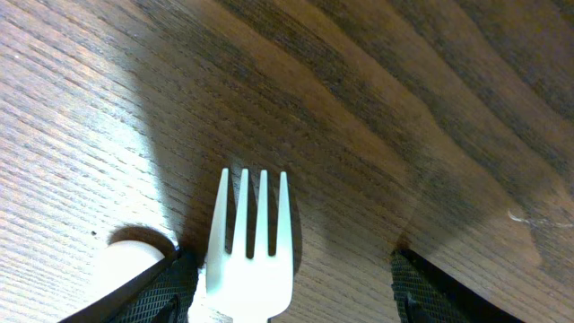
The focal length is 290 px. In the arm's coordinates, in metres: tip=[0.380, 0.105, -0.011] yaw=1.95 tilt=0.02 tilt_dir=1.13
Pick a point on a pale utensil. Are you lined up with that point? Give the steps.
Pale utensil: at (249, 283)
Going straight down, the gripper lands at: (286, 264)
Offset right in the picture ≈ -0.011 m
Offset up in the picture ≈ 0.001 m
Picture right, in the arm's axes = (cos(yaw), sin(yaw)) = (cos(1.95), sin(1.95)) = (-0.370, 0.929)
Picture up, in the arm's axes = (-sin(yaw), cos(yaw)) = (-0.929, -0.370)
Move = offset right × picture right + offset up × picture up = -0.011 × (-0.370, 0.929) + 0.001 × (-0.929, -0.370) = (0.003, -0.011) m
Goal = tip + move = (0.380, 0.105) + (0.003, -0.011) = (0.383, 0.094) m
Length of the move = √(0.003² + (-0.011)²) = 0.011 m
Lined up (within 0.02 m)? 0.011 < 0.02, so yes
